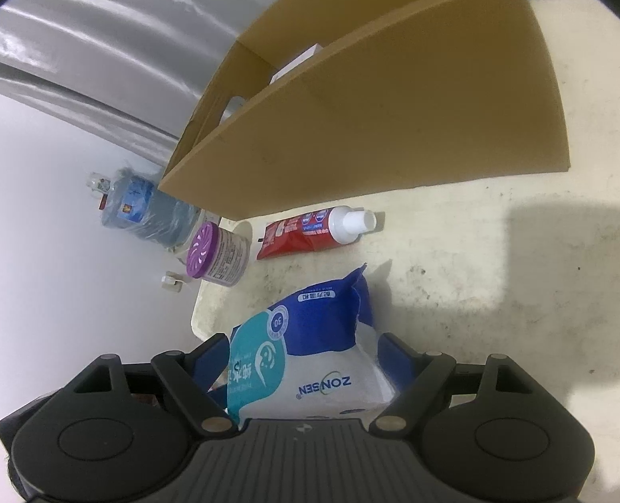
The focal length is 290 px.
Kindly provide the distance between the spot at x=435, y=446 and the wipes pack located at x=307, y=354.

Approximately 7.8 centimetres

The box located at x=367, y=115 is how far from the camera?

Approximately 13.8 centimetres

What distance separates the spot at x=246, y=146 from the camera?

Approximately 19.3 centimetres

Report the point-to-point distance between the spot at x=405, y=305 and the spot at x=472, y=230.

Approximately 6.2 centimetres

